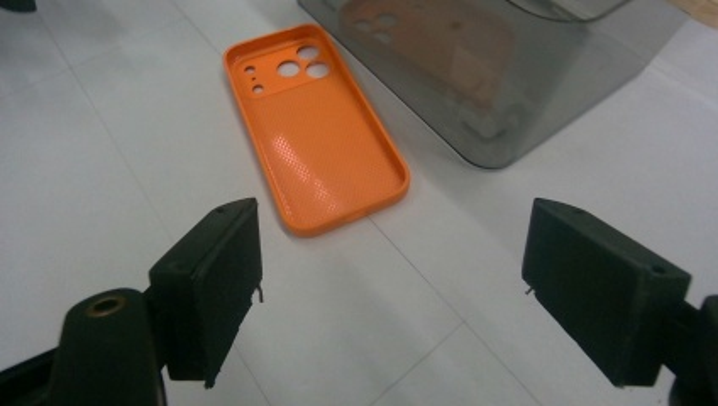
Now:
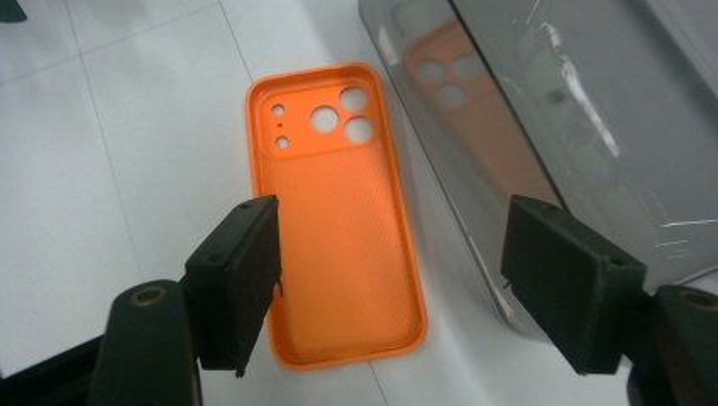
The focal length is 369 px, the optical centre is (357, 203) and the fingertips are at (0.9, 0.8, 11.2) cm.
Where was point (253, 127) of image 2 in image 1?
[232, 82]
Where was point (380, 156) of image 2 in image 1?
[339, 81]
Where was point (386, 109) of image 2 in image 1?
[337, 51]
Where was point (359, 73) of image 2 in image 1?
[309, 33]
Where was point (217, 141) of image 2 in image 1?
[203, 100]
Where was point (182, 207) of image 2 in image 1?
[180, 149]
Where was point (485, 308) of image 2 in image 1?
[451, 161]
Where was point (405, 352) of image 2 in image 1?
[396, 202]
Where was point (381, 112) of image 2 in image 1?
[333, 54]
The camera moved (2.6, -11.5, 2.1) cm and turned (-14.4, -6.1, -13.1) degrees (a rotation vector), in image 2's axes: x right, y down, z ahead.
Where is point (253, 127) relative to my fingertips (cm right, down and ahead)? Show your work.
Same point in image 1: (232, 82)
Lens distortion: small
Corrected for the turn = (232, 82) rotated by (14.4, 6.1, 13.1) degrees = (305, -51)
Disparity in y = -51 - 127 = -178 px
Pixels from centre = -51 - 203 = -254 px
Depth = (focal length · move down - pixels from centre · move ahead) / disparity = (369 · (-11.5) - (-254) · 2.1) / (-178) = (-4243.5 - (-533.4)) / (-178) = -3710.1 / (-178) = 20.8 cm
Right of the camera = (x - centre x) · depth / focal length = (253 - 357) · 20.8 / 369 = -5.9 cm
Down from the camera = (y - centre y) · depth / focal length = (127 - 203) · 20.8 / 369 = -4.3 cm
Offset = (right, down, depth) - fingertips = (-5.9, -4.3, 20.8) - (0.9, 0.8, 11.2) = (-6.8, -5.1, 9.6) cm
Would the fingertips close on that exact spot? no
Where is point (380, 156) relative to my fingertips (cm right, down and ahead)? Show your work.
Same point in image 1: (339, 81)
Lens distortion: small
Corrected for the turn = (339, 81) rotated by (14.4, 6.1, 13.1) degrees = (422, -30)
Disparity in y = -30 - 156 = -186 px
Pixels from centre = -30 - 203 = -233 px
Depth = (focal length · move down - pixels from centre · move ahead) / disparity = (369 · (-11.5) - (-233) · 2.1) / (-186) = (-4243.5 - (-489.3)) / (-186) = -3754.2 / (-186) = 20.2 cm
Right of the camera = (x - centre x) · depth / focal length = (380 - 357) · 20.2 / 369 = 1.3 cm
Down from the camera = (y - centre y) · depth / focal length = (156 - 203) · 20.2 / 369 = -2.6 cm
Offset = (right, down, depth) - fingertips = (1.3, -2.6, 20.2) - (0.9, 0.8, 11.2) = (0.4, -3.4, 9.0) cm
Would the fingertips close on that exact spot? no
